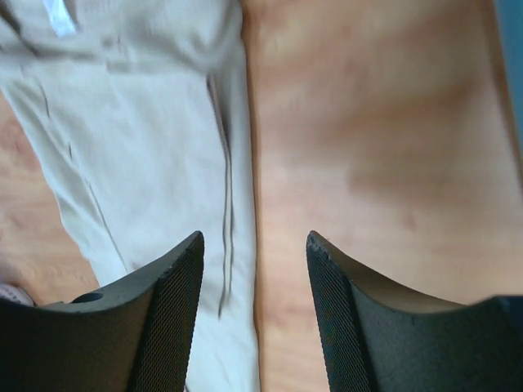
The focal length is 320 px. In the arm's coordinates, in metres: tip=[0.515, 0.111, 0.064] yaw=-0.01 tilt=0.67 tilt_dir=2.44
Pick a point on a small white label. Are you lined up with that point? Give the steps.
Small white label: at (62, 24)
Spot straight below the gripper: (297, 199)
Gap right in the picture ≈ -0.182 m
Gap up in the picture ≈ 0.094 m
Picture right, in the arm's axes = (cos(yaw), sin(yaw)) = (cos(-0.01), sin(-0.01)) = (1.000, -0.010)
Picture up, in the arm's axes = (-sin(yaw), cos(yaw)) = (0.010, 1.000)
Move = gap right * picture right + gap up * picture up = -0.182 * (1.000, -0.010) + 0.094 * (0.010, 1.000) = (-0.181, 0.096) m
New position = tip + move = (0.515, 0.111) + (-0.181, 0.096) = (0.334, 0.207) m
Length of the move = sqrt((-0.181)^2 + 0.096^2) = 0.205 m
Lined up (within 0.02 m)? 0.205 >= 0.02, so no
